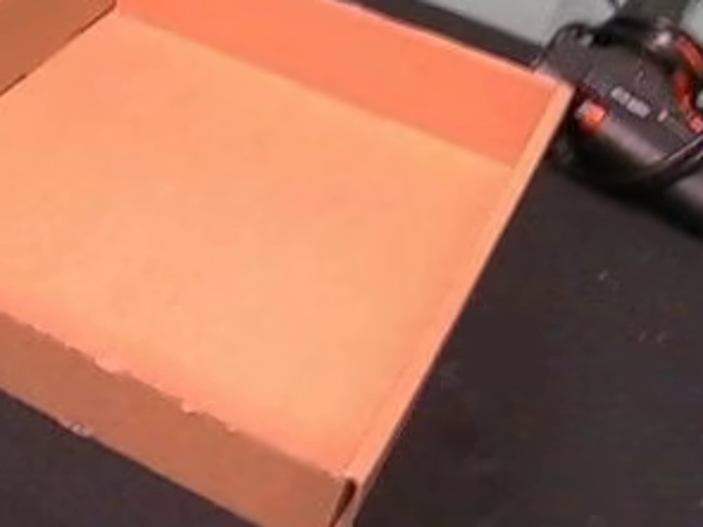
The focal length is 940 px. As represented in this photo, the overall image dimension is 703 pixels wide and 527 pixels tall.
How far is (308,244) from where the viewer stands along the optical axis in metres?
0.329

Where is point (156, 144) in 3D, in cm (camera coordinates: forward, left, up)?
(35.3, 7.4, 4.5)

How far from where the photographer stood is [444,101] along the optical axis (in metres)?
0.377

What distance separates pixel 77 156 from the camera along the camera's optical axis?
34.1 centimetres

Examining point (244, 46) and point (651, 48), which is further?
point (244, 46)

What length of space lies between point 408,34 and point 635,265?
0.119 metres

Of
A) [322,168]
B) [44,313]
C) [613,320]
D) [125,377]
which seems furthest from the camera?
[322,168]

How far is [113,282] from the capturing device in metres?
0.299

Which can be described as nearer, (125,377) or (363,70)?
(125,377)

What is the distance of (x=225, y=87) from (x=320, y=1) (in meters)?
0.050

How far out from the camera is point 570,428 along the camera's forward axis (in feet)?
0.959

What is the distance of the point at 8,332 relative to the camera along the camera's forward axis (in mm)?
241

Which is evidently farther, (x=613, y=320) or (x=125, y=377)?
(x=613, y=320)

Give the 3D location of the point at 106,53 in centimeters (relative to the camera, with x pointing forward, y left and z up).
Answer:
(39.0, 10.2, 8.7)

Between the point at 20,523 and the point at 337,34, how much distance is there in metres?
0.228

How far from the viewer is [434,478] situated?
270mm

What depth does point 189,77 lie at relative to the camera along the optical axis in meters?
0.387

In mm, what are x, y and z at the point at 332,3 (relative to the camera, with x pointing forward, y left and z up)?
(373, 8, 99)

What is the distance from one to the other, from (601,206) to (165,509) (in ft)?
0.696

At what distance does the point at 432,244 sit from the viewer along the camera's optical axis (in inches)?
13.40

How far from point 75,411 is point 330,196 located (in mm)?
136

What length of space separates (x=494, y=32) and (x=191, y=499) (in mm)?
288

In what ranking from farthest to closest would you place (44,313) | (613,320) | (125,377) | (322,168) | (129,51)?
(129,51) → (322,168) → (613,320) → (44,313) → (125,377)
